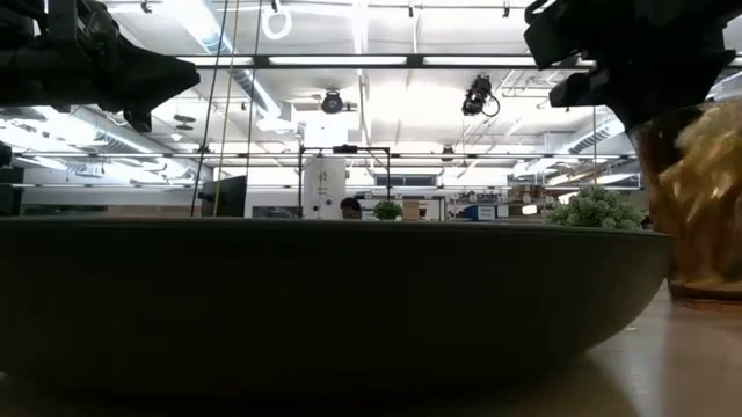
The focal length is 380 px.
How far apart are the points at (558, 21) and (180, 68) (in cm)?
36.6
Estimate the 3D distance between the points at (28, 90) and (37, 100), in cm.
1.3
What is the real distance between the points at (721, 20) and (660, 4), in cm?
4.3
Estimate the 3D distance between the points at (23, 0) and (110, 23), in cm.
7.4
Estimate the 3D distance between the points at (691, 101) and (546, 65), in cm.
9.9
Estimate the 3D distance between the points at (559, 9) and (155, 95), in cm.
40.7
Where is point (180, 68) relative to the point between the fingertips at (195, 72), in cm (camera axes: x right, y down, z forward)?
-0.7, 0.3, -2.0
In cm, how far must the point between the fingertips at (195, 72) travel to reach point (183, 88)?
2.5
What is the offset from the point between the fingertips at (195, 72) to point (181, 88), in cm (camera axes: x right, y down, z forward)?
-1.8, 1.7, 0.5
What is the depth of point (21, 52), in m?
0.366
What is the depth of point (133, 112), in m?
0.480
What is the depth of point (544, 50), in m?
0.279
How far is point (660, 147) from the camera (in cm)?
26.7
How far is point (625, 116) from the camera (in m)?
0.290
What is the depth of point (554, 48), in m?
0.267
